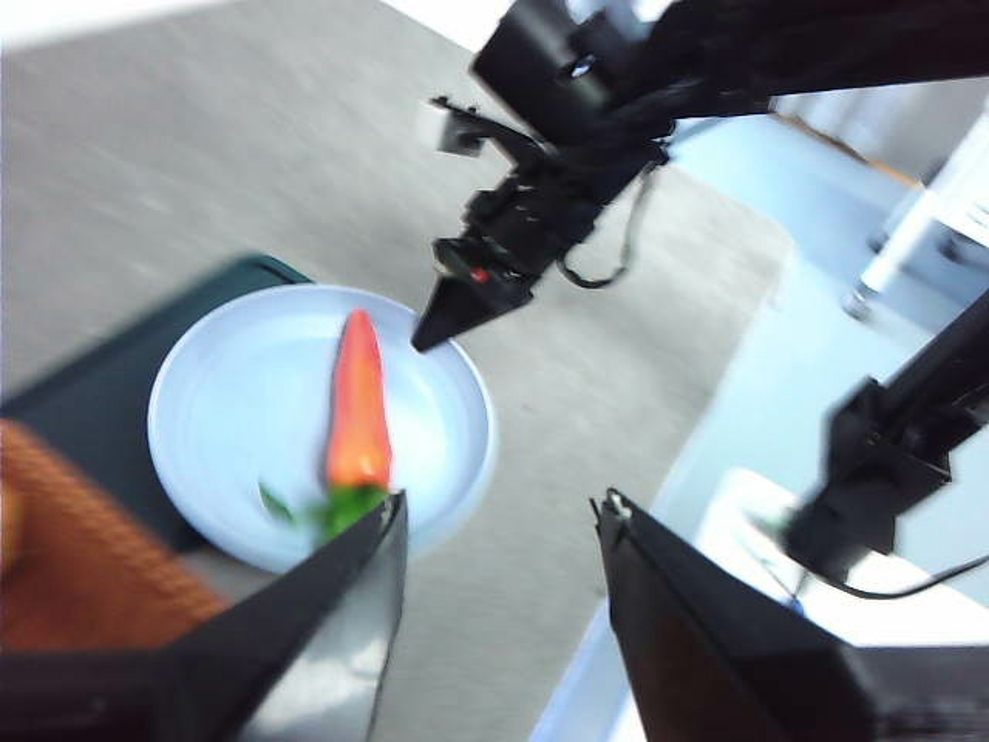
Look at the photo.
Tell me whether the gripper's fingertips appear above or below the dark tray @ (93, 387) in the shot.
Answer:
below
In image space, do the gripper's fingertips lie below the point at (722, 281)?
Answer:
yes
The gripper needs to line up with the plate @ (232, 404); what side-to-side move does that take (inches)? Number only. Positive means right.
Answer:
-8
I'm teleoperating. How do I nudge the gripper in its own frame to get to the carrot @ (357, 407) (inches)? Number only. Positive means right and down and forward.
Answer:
(-4, 5, 14)
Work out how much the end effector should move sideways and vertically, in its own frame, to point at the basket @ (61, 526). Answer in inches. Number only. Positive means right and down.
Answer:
(-9, 5)
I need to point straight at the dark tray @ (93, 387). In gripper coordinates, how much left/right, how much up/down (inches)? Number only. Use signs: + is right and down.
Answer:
(-11, 4)
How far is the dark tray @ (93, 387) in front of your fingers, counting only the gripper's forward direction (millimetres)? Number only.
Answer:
333
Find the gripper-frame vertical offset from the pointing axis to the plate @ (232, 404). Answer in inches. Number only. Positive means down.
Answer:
5
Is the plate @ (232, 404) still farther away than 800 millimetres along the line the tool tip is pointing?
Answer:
no
